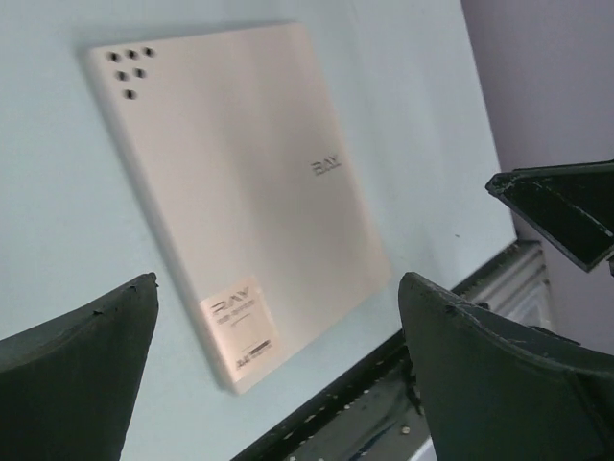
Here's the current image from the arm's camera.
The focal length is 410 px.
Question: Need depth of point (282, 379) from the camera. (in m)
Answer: 0.413 m, roughly.

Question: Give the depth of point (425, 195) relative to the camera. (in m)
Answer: 0.567 m or so.

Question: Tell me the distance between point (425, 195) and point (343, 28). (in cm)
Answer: approx 23.7 cm

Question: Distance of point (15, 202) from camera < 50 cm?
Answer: Yep

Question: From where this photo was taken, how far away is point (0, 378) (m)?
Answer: The camera is 0.063 m from point (0, 378).

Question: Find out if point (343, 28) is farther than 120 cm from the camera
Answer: Nope

